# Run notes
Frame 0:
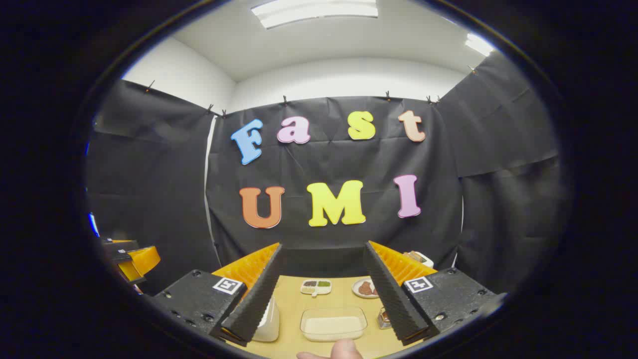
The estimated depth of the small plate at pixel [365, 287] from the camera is 638 mm.
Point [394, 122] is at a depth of 1058 mm.
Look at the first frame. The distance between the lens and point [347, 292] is 629 mm.
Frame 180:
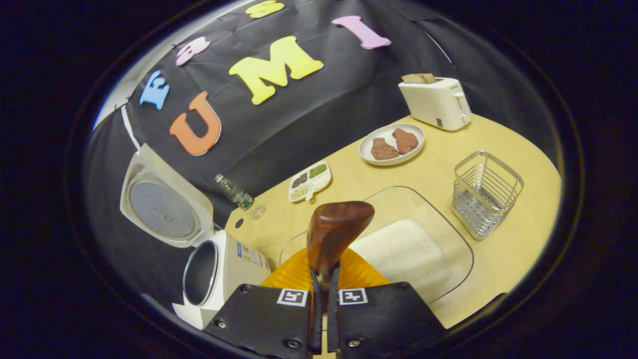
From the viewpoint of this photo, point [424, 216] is 236 mm away.
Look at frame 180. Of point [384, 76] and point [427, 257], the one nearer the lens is point [427, 257].
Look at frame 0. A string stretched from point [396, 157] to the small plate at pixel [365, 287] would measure 944 mm.
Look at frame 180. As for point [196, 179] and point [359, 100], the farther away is point [196, 179].
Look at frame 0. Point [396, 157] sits 1004 mm from the camera.
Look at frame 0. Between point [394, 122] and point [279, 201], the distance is 1068 mm.
